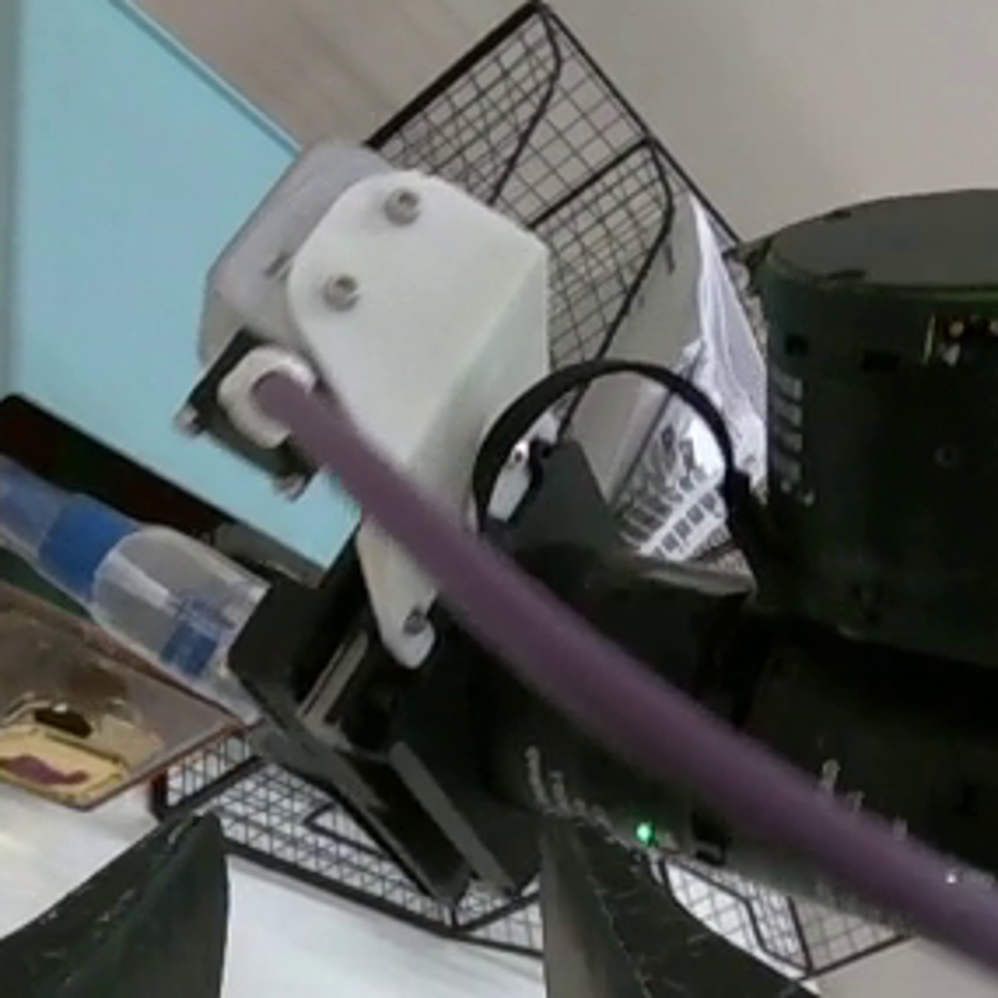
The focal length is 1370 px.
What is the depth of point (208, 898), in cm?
14.1
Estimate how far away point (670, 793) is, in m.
0.241
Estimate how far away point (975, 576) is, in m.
0.194
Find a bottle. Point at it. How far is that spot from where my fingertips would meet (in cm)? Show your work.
Where the fingertips would meet: at (372, 841), depth ≈ 14.9 cm
Bottle: at (173, 600), depth ≈ 34.5 cm
Forward = object depth - fingertip depth = 34.5 - 14.9 = 19.6 cm
Right of the fingertips ≈ -5.8 cm
Down from the fingertips ≈ -3.9 cm
Straight-line distance = √(forward² + right² + down²) = √(19.6² + (-5.8)² + (-3.9)²) = 20.8 cm
